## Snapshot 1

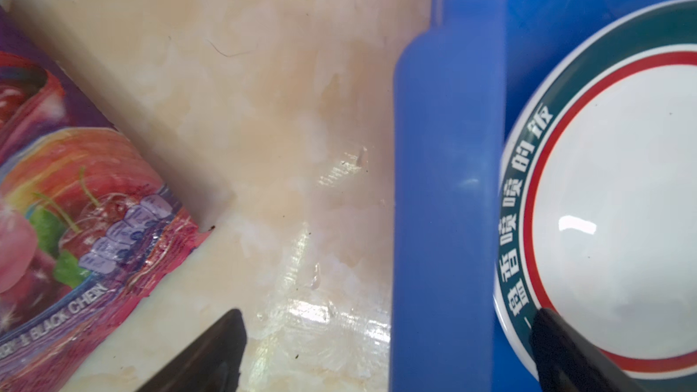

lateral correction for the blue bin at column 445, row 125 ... right
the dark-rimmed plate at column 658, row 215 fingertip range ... 135 mm
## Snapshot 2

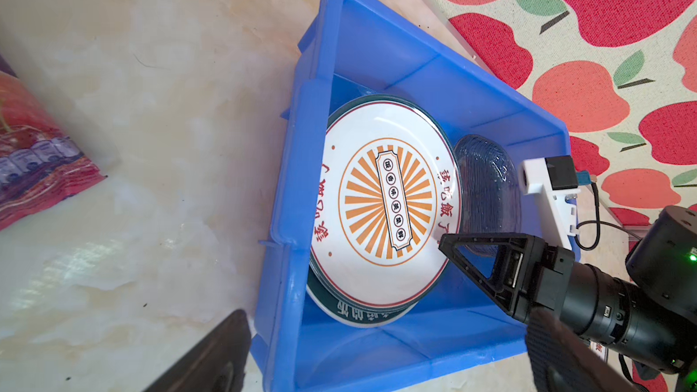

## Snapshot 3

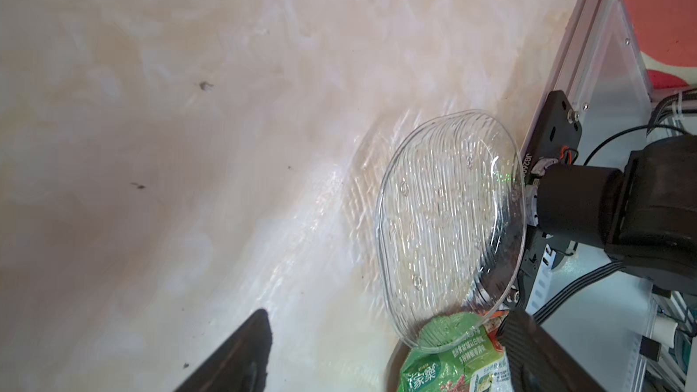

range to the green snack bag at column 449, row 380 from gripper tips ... 158 mm
